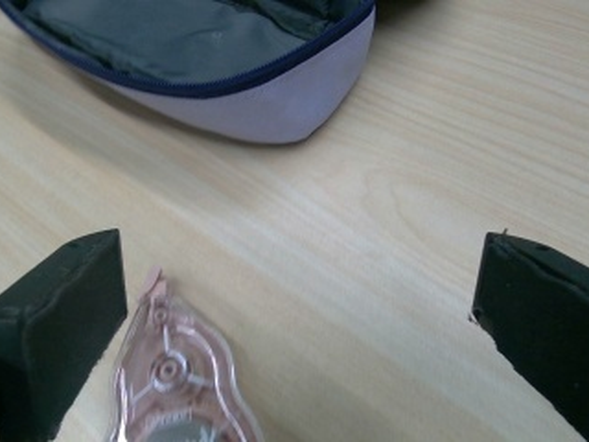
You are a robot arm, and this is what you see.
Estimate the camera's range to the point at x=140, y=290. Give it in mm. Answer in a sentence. In this image, the depth of the point at x=140, y=290 is roughly 155 mm.
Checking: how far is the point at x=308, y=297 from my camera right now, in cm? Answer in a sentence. From the lens, the point at x=308, y=297 is about 15.6 cm away.
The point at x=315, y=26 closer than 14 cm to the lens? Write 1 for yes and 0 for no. 0
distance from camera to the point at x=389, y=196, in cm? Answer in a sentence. The estimated depth of the point at x=389, y=196 from the camera is 18.2 cm.
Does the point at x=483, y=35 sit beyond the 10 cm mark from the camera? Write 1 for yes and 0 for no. 1
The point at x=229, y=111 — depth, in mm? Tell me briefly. The depth of the point at x=229, y=111 is 165 mm.
